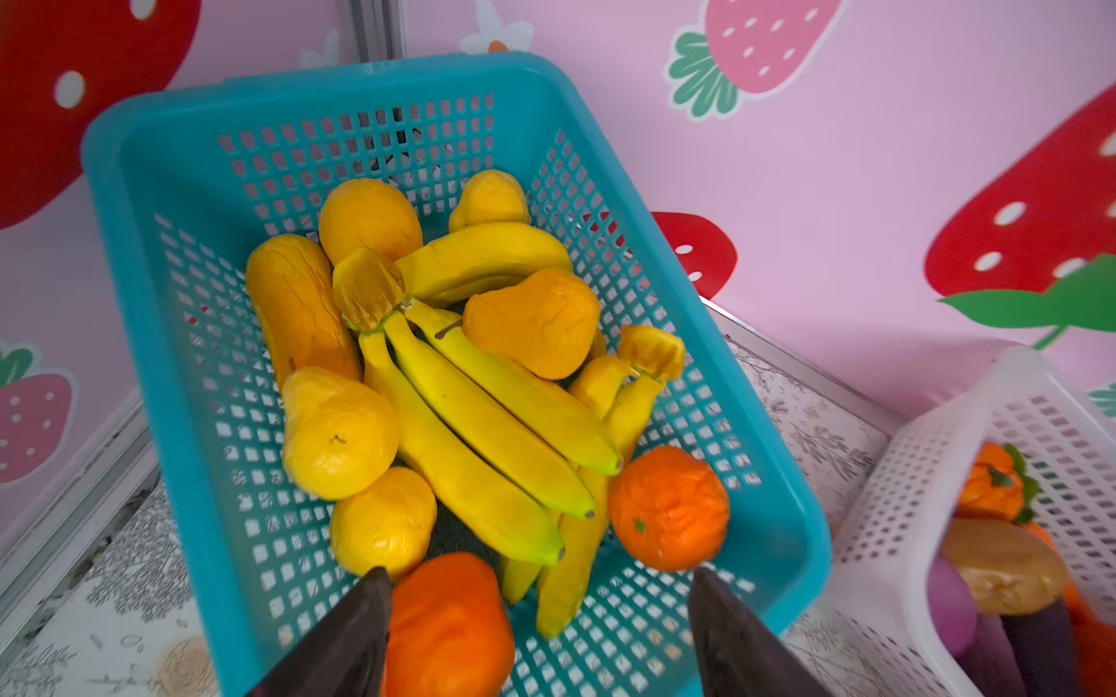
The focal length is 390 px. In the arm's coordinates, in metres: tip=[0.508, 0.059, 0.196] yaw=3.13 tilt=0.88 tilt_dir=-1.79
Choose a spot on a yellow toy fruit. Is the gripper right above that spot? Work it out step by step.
Yellow toy fruit: at (381, 526)
Spot straight below the gripper: (481, 562)
Offset right in the image ≈ -0.053 m
Offset up in the image ≈ 0.017 m
Image right, in the arm's axes = (cos(yaw), sin(yaw)) = (cos(3.13), sin(3.13)) = (-1.000, 0.012)
Image up, in the arm's axes = (-sin(yaw), cos(yaw)) = (-0.012, -1.000)
Move = offset right * image right + offset up * image up = -0.053 * (-1.000, 0.012) + 0.017 * (-0.012, -1.000) = (0.053, -0.018) m
Goal = tip + move = (0.508, 0.059) + (0.053, -0.018) = (0.561, 0.041) m
Distance to move = sqrt(0.053^2 + (-0.018)^2) = 0.056 m
Lined up (within 0.02 m)? 0.056 >= 0.02, so no
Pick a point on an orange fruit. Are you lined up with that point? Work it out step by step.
Orange fruit: at (668, 497)
Spot straight below the gripper: (481, 562)
Offset right in the image ≈ 0.099 m
Offset up in the image ≈ 0.030 m
Image right, in the arm's axes = (cos(yaw), sin(yaw)) = (cos(3.13), sin(3.13)) = (-1.000, 0.012)
Image up, in the arm's axes = (-sin(yaw), cos(yaw)) = (-0.012, -1.000)
Move = offset right * image right + offset up * image up = 0.099 * (-1.000, 0.012) + 0.030 * (-0.012, -1.000) = (-0.099, -0.029) m
Goal = tip + move = (0.508, 0.059) + (-0.099, -0.029) = (0.409, 0.030) m
Distance to move = sqrt((-0.099)^2 + (-0.029)^2) = 0.103 m
Lined up (within 0.02 m)? 0.103 >= 0.02, so no
